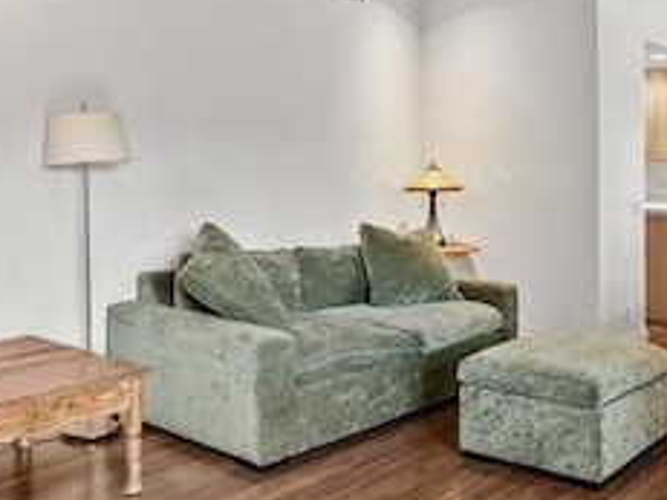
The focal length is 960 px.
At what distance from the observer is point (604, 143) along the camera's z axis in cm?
646

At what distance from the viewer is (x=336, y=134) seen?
21.1ft

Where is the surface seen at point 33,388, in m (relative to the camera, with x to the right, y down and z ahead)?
(-1.10, 0.51, 3.39)

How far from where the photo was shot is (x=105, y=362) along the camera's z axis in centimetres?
384

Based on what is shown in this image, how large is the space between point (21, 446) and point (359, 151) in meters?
3.26

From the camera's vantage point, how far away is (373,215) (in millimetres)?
6770

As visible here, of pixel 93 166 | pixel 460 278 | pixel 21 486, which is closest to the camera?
pixel 21 486

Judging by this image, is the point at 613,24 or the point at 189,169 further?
the point at 613,24

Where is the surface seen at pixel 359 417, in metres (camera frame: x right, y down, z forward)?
(0.12, 0.81, 4.59)

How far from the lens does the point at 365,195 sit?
6.68 metres

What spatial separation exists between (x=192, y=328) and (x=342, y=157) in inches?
93.5

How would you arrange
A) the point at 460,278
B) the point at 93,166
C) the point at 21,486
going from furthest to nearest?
1. the point at 460,278
2. the point at 93,166
3. the point at 21,486

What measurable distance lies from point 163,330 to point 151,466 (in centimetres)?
70

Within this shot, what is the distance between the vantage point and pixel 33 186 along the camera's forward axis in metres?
4.49

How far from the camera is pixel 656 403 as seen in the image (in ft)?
14.6

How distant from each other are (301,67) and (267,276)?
1579 millimetres

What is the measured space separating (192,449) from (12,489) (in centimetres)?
90

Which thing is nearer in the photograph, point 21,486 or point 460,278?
point 21,486

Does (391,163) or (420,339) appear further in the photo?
(391,163)

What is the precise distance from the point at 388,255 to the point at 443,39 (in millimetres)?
2148

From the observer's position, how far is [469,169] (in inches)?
276

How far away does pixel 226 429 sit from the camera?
13.8ft

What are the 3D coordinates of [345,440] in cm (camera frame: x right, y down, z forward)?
(5, 92, 455)
